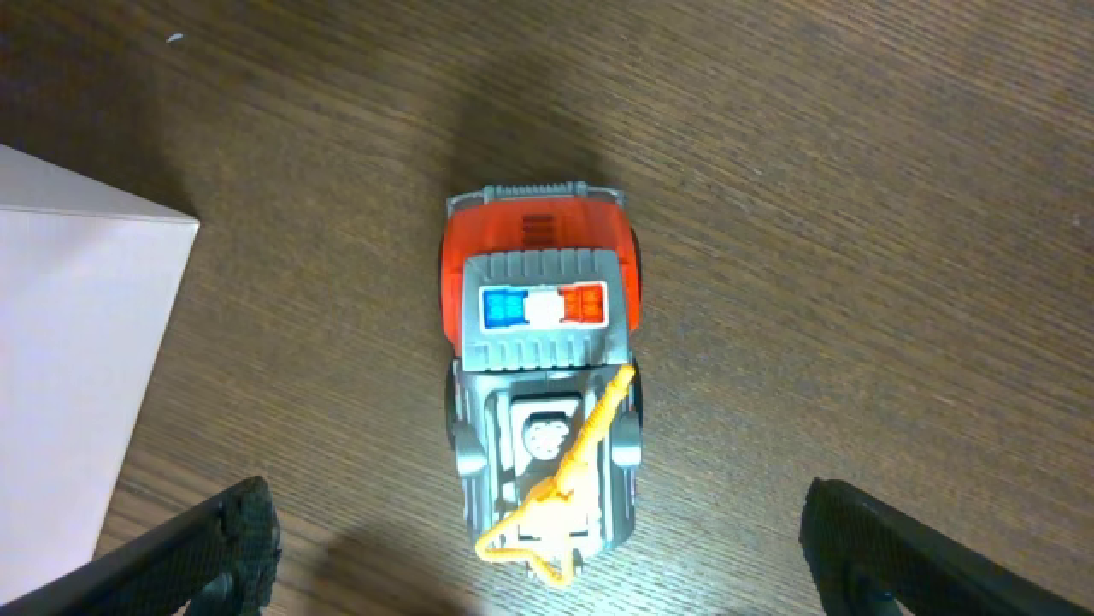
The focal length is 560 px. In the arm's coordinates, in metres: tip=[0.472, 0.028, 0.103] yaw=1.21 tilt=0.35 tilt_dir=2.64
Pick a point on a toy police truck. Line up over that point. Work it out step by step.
Toy police truck: pixel (546, 411)
Where the gripper would land: (534, 440)
Error right in the picture ≈ 0.003 m
Error up in the picture ≈ 0.006 m
Picture right, in the arm's axes = (cos(yaw), sin(yaw)) = (cos(1.21), sin(1.21)) = (0.353, 0.936)
Picture up, in the arm's axes = (-sin(yaw), cos(yaw)) = (-0.936, 0.353)
Move = error right × picture right + error up × picture up = 0.003 × (0.353, 0.936) + 0.006 × (-0.936, 0.353) = (-0.005, 0.005) m
Target = tip + move = (0.472, 0.028) + (-0.005, 0.005) = (0.467, 0.033) m
Length of the move = √((-0.005)² + 0.005²) = 0.007 m
Lined up before the move (within 0.02 m)? 0.007 < 0.02, so yes
